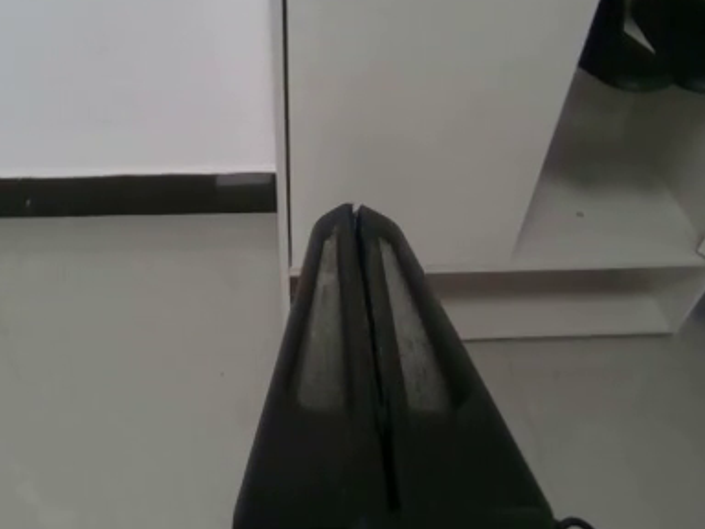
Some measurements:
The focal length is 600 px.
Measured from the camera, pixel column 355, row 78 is 474 millimetres away.
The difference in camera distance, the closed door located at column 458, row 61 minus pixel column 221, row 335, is -267 millimetres.
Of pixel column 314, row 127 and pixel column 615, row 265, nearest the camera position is pixel column 314, row 127.
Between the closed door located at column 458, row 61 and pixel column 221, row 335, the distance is 441 millimetres.
